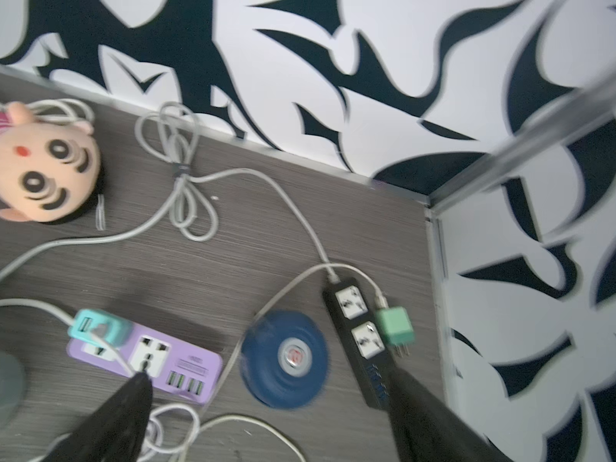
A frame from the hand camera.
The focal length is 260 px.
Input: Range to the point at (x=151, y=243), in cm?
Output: 33.0 centimeters
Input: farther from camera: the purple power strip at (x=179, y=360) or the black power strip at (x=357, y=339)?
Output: The black power strip
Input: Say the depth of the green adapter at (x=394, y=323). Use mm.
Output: 391 millimeters
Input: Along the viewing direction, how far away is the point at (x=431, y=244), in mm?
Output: 509 millimeters
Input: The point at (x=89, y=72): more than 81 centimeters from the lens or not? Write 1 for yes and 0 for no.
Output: 0
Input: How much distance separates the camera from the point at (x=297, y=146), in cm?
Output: 47.7 centimeters
